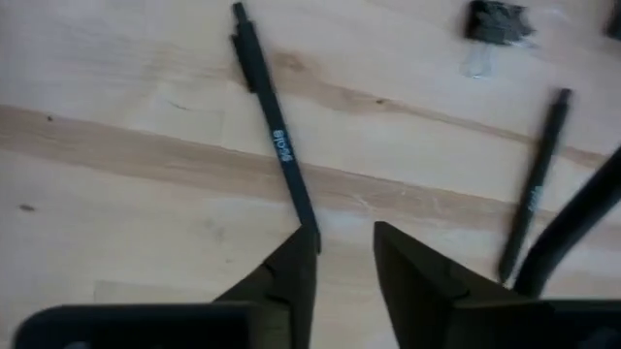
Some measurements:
Is the black pen near <557, 115> to the gripper's left or to its right? Format: JSON
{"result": "right"}

Vertical misalignment, gripper frame, to the black pen near <557, 115>: how much and which way (centimeters)? Format: JSON Use signs: + is up.
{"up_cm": 2.4}

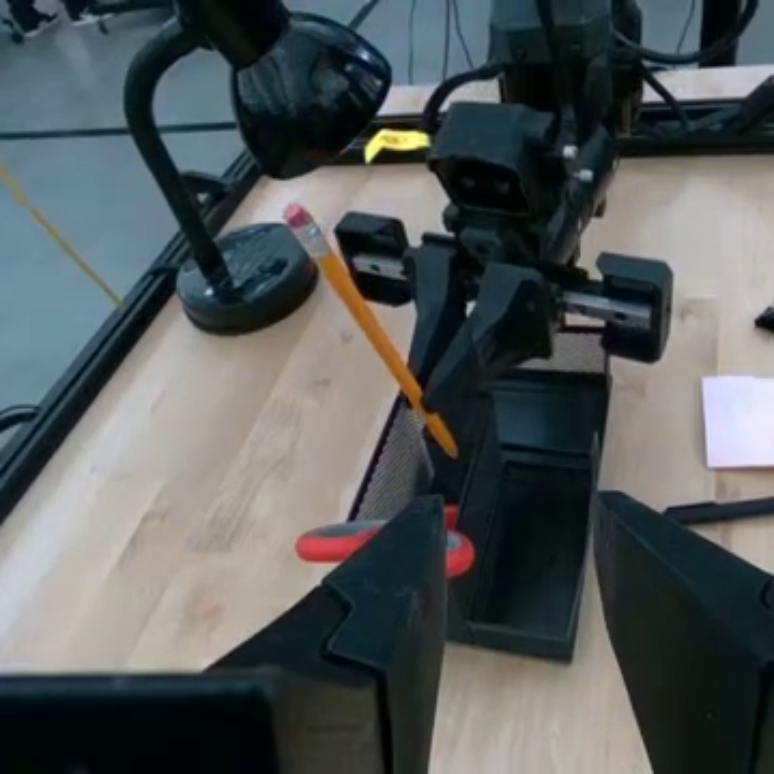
Is the black organizer near <521, 474> to the gripper's left or to its right? Format: JSON
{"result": "right"}

